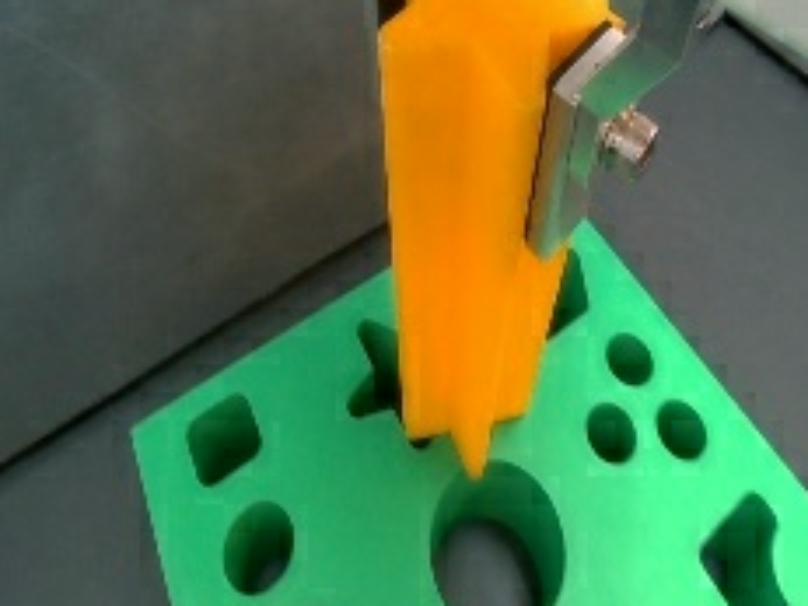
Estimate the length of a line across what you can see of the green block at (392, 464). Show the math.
Physical size: about 25.9 cm
Edge pixels: (141, 464), (781, 464)
Size in the image = 781 - 141 = 640 px
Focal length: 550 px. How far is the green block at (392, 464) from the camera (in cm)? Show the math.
Distance from the camera = focal length * physical size / size in the image = 550 * 25.9 / 640 = 22.3 cm
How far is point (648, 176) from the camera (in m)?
0.380
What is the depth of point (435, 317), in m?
0.170
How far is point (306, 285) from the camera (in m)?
0.320
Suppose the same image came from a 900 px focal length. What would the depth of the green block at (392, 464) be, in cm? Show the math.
Distance from the camera = focal length * physical size / size in the image = 900 * 25.9 / 640 = 36.4 cm
